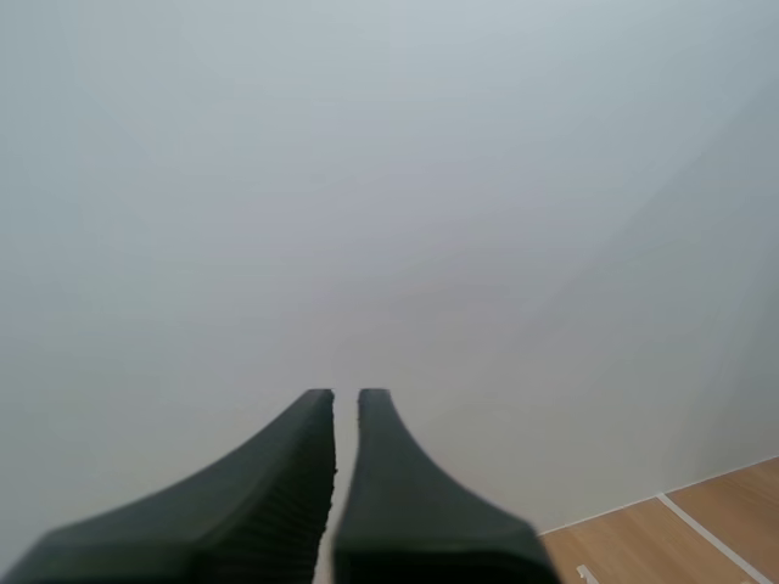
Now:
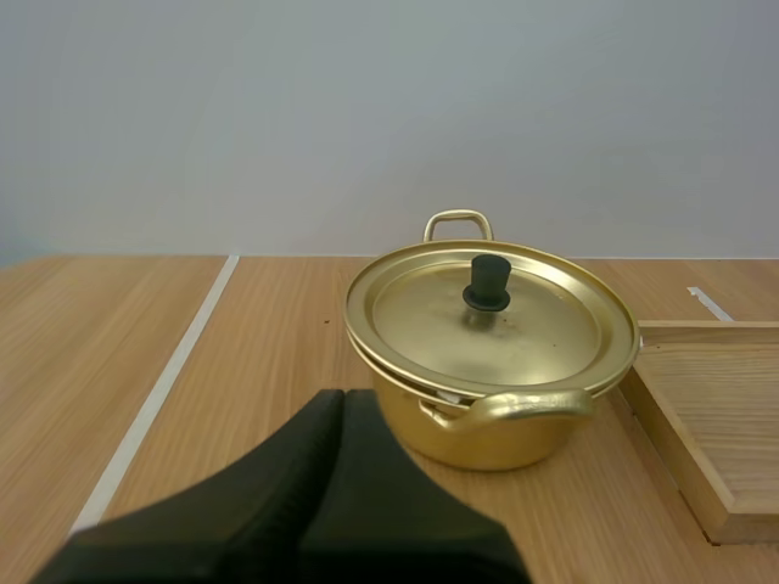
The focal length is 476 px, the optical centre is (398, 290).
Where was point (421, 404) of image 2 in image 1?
out of view
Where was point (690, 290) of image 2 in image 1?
[579, 570]
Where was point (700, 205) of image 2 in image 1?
[565, 487]
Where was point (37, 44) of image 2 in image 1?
out of view
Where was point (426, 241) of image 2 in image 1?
out of view
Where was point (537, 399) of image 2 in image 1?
out of view
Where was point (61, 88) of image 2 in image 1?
out of view
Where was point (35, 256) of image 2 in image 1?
out of view
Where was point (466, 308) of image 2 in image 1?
out of view
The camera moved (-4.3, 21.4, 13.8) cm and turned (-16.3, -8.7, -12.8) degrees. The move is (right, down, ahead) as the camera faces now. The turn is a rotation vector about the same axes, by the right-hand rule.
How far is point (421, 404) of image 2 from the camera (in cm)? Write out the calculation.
Same point in image 1: out of view, so can't triangulate
Depth ≈ 23.4 cm
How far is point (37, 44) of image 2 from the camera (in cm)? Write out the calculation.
Same point in image 1: out of view, so can't triangulate
Depth ≈ 37.8 cm
